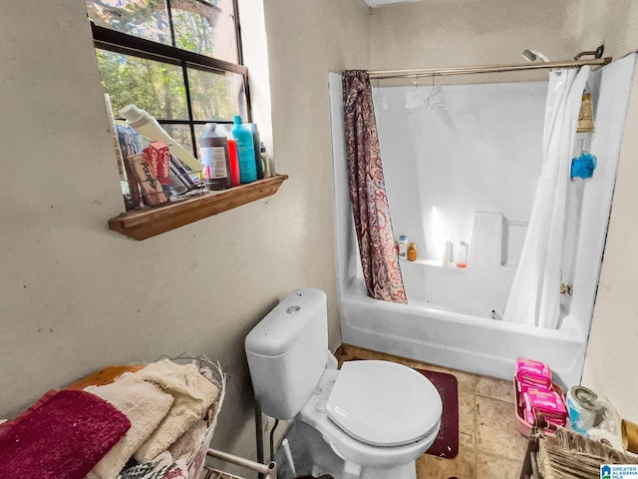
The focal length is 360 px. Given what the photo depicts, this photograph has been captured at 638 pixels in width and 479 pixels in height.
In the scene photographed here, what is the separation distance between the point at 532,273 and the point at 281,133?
1.66 meters

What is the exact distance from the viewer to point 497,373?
216 cm

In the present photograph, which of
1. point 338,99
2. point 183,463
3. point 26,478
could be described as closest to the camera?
point 26,478

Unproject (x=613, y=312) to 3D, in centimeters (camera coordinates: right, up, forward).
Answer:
(133, -33, 163)

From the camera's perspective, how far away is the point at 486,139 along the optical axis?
2.58 m

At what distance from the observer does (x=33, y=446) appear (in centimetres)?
55

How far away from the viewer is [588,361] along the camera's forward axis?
1880 mm

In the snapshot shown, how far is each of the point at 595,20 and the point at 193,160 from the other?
7.33ft

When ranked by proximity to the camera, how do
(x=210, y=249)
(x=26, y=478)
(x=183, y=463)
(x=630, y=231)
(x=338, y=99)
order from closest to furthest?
(x=26, y=478), (x=183, y=463), (x=210, y=249), (x=630, y=231), (x=338, y=99)

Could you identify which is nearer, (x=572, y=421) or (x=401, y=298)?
(x=572, y=421)

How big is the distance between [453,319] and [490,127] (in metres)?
1.38

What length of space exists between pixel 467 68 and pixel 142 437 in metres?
2.11

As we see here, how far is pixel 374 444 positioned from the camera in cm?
127

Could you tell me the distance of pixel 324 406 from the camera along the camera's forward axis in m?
1.43

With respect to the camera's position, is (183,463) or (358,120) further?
(358,120)

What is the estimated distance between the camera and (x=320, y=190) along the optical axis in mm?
1976

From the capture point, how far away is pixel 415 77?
8.29 feet

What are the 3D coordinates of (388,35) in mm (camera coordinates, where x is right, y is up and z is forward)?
(483, 1422, 2535)

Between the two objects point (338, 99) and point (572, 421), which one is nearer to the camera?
point (572, 421)

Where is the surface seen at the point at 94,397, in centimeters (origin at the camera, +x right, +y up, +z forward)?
(-39, -28, 63)

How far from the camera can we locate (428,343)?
2.27m

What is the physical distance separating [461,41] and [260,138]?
5.69ft

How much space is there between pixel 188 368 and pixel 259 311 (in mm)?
705
